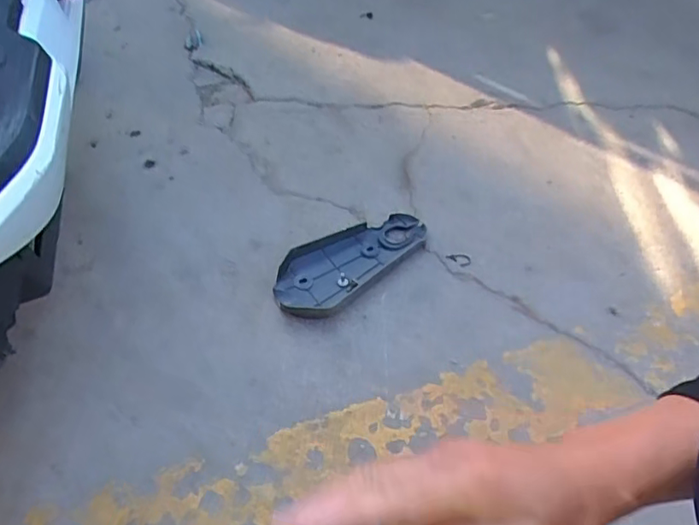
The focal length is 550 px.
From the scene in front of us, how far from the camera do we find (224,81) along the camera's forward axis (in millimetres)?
1099

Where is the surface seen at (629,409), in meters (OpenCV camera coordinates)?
(0.344, 0.180, 0.678)

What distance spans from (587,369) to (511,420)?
5.26 inches

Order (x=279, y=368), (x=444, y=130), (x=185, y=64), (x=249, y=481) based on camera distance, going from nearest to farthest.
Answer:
(x=249, y=481)
(x=279, y=368)
(x=444, y=130)
(x=185, y=64)

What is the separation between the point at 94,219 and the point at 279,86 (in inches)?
17.21

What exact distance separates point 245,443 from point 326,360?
14.6 centimetres

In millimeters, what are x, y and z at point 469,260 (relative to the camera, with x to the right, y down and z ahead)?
(180, -3, 828)

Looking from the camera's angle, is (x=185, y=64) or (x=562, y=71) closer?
(x=185, y=64)

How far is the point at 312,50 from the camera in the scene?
1173 millimetres

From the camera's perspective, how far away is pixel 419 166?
3.166ft

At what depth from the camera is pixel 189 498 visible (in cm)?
58.2

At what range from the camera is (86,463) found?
0.598 m

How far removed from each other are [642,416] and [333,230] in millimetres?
586

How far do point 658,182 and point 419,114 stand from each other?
44.6 centimetres

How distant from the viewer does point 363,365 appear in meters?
0.709

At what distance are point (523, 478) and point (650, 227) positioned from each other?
78.5 cm

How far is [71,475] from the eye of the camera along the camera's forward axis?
588mm

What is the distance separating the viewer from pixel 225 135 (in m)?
1.002

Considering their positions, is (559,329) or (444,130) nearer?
(559,329)

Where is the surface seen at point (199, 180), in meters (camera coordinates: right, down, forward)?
(-0.245, -0.133, 0.901)

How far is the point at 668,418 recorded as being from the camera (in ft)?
1.030

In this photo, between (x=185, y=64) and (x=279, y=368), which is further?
(x=185, y=64)

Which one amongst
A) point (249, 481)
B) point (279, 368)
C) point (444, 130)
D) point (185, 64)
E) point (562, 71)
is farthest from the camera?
point (562, 71)
